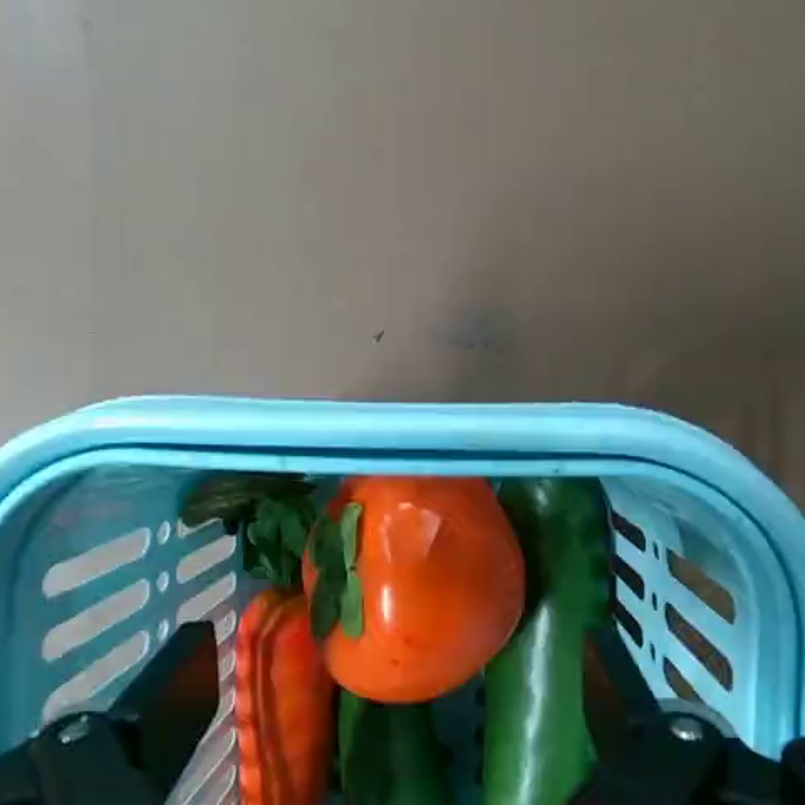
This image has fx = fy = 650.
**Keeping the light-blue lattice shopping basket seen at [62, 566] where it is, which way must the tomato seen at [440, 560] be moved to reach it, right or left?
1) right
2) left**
2)

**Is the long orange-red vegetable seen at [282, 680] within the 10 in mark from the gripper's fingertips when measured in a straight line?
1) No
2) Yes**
2)

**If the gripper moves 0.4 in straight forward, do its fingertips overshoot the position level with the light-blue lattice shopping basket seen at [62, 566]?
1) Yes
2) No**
2)

